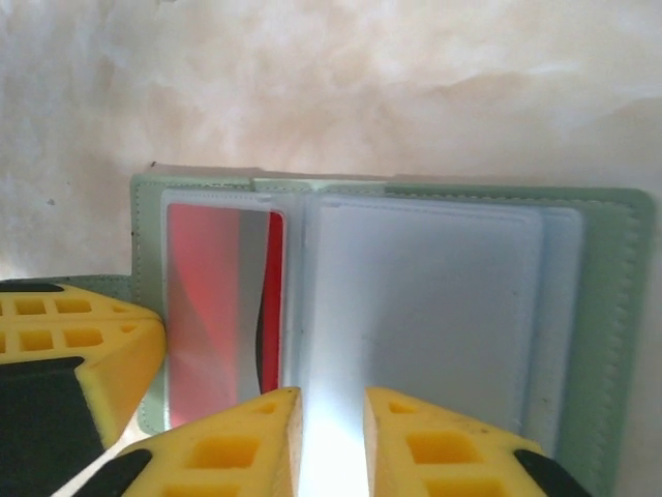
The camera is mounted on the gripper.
| pre-approach fingertip alignment for the card holder seen at x=610, y=312 | 0.059 m right and 0.024 m up |
